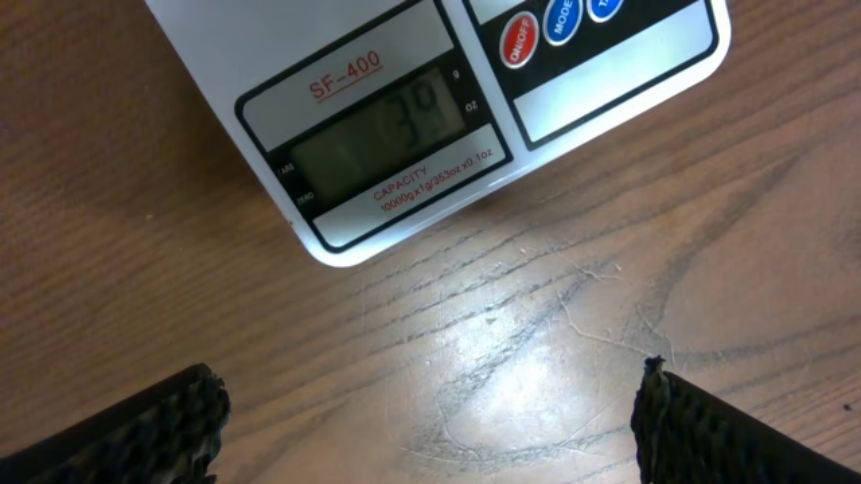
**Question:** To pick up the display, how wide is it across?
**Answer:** Approximately 0.021 m

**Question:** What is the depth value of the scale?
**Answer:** Approximately 0.132 m

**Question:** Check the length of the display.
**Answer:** Approximately 0.052 m

